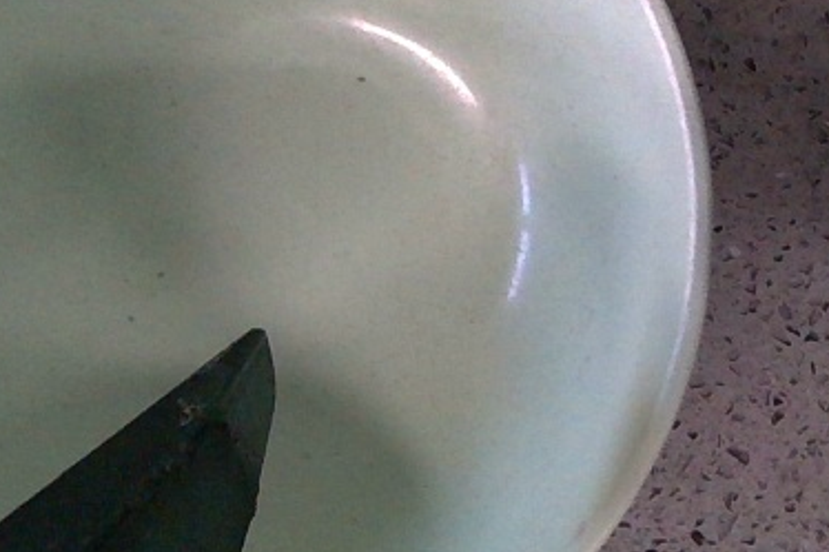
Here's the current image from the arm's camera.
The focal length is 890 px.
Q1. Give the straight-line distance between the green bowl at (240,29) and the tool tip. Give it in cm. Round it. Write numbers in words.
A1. Ten centimetres.

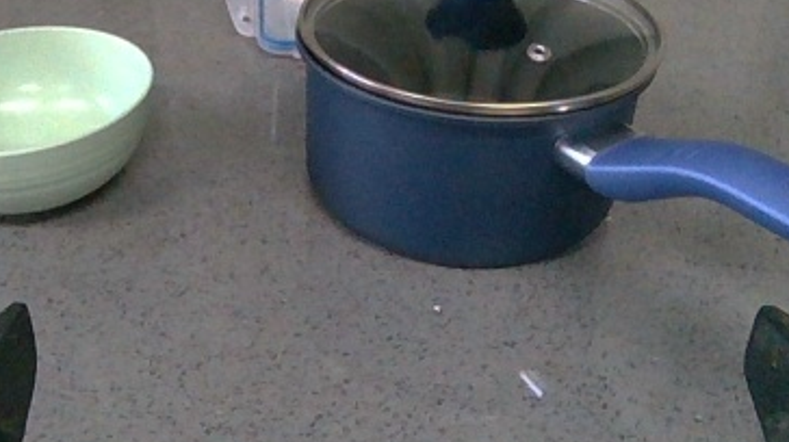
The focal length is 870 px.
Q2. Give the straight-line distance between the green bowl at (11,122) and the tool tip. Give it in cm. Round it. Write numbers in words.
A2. Forty-two centimetres.

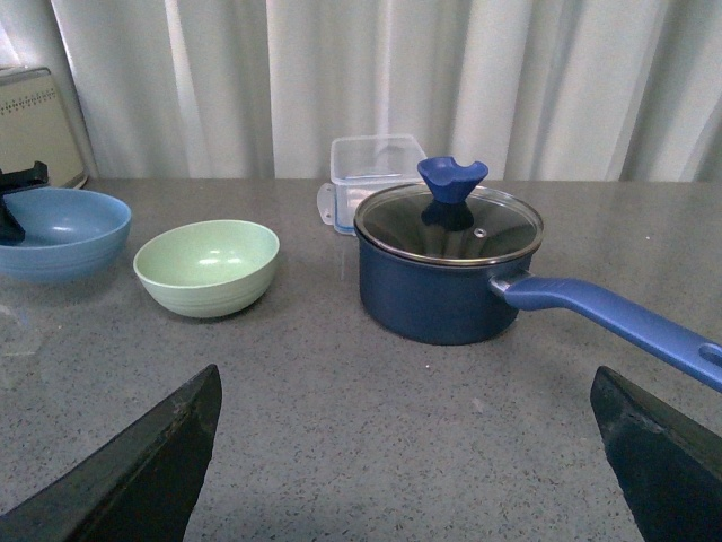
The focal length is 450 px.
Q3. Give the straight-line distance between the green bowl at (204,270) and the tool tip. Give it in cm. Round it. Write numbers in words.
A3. Forty-two centimetres.

